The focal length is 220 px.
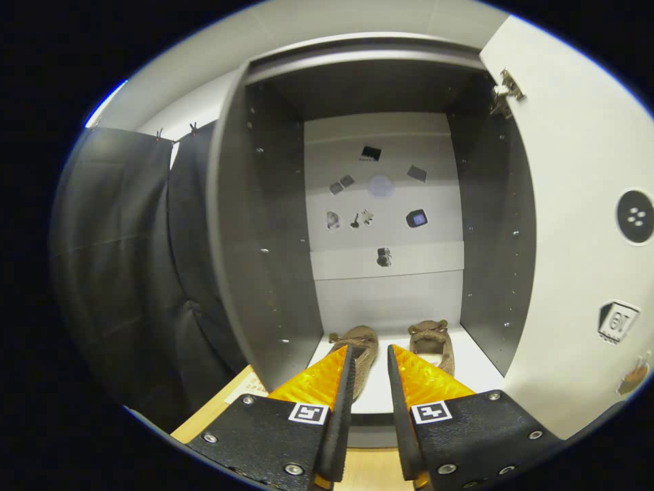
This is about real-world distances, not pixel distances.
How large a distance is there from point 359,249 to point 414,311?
208mm

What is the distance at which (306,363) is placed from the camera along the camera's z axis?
37.4 centimetres

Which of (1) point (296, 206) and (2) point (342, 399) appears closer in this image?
(2) point (342, 399)

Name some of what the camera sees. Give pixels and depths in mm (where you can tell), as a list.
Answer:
- shoe cabinet (254, 225): 279 mm
- round black disc (635, 217)
- white cabinet floor (478, 365): 273 mm

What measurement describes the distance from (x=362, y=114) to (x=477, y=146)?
0.285m

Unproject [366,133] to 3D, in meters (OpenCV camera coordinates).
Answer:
(0.077, -0.297, 0.448)

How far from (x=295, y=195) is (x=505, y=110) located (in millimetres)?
389

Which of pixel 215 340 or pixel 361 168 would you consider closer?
pixel 361 168

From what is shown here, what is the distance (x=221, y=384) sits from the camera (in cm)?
85.3

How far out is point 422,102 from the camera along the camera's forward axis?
1.130ft

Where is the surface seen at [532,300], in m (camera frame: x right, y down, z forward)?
(0.229, 0.071, 0.166)

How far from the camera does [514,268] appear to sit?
22.2 centimetres

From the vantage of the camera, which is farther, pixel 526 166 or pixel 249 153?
pixel 249 153

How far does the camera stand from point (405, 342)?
0.421m

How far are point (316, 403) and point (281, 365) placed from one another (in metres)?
0.256

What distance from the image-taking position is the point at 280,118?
1.111 ft

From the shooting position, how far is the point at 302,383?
0.089 metres

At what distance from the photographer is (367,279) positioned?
0.475m
